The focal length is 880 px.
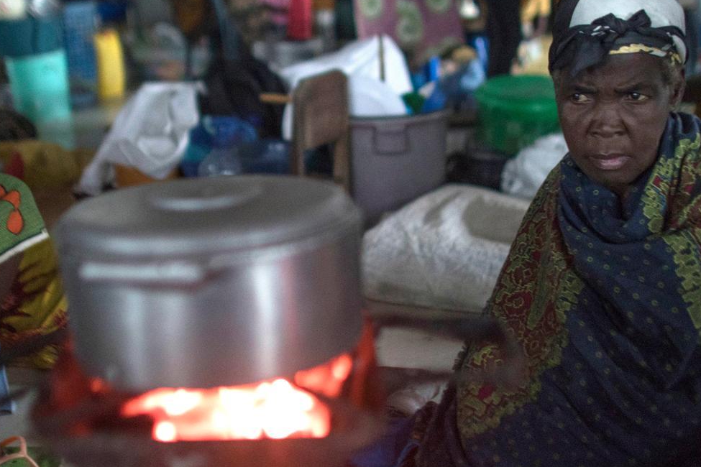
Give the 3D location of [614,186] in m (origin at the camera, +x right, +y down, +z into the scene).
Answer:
(0.46, -0.08, 1.54)

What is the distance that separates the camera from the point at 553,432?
5.06ft

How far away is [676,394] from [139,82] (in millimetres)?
7024

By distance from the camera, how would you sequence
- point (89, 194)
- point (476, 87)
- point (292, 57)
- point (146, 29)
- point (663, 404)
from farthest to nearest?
point (146, 29)
point (292, 57)
point (476, 87)
point (89, 194)
point (663, 404)

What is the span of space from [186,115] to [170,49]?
168 inches

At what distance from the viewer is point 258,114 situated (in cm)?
387

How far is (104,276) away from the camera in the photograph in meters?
0.83

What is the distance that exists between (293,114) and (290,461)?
2.17 m

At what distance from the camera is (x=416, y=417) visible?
71.7 inches

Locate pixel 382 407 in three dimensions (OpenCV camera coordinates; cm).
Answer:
(4, 20, 99)

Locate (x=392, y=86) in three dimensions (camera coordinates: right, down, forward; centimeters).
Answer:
(19, -68, 405)

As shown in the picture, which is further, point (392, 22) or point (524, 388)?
point (392, 22)

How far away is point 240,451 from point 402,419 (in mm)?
985

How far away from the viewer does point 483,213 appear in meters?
3.30

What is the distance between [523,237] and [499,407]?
34 cm

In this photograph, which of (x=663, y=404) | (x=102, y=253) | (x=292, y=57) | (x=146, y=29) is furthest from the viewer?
(x=146, y=29)

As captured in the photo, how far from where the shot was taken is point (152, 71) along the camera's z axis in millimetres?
7751

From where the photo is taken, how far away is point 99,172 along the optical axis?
4033mm

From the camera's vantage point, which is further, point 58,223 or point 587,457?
point 587,457

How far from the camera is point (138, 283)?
82 cm

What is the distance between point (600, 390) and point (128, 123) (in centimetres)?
303

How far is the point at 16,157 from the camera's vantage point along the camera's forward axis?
14.2 feet

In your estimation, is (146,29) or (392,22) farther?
(146,29)
